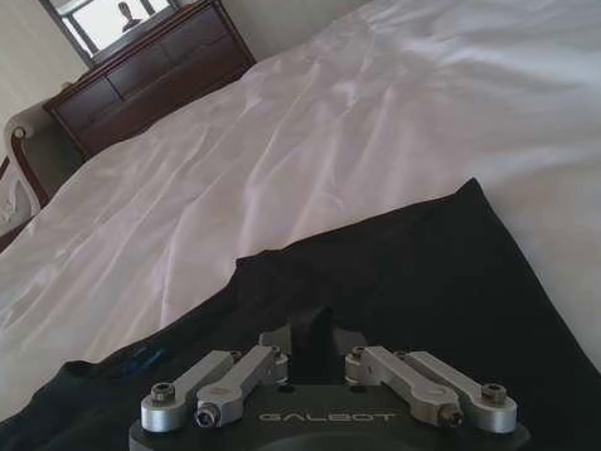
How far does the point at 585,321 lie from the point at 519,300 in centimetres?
2.8

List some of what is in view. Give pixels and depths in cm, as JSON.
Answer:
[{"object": "black cloth", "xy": [442, 287], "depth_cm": 25.7}]

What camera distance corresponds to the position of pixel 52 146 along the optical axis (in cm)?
280.9

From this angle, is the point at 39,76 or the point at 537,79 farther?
the point at 39,76

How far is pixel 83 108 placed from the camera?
272.8 cm

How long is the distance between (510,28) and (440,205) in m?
0.311

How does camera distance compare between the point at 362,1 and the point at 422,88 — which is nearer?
the point at 422,88

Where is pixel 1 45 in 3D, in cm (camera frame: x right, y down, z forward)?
(-183.1, -110.3, 295.8)

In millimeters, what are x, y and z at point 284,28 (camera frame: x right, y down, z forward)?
(-105, -1257, 3143)

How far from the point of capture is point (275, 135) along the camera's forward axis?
0.633 meters

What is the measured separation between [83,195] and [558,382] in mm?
997

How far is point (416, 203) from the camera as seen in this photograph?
33.6cm

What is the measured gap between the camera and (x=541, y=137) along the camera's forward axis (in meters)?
0.329

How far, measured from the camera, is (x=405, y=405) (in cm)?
12.7

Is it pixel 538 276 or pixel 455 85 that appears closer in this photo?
pixel 538 276

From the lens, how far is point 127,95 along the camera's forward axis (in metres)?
2.730

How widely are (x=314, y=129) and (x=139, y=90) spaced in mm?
2428

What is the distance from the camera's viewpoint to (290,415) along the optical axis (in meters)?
0.121
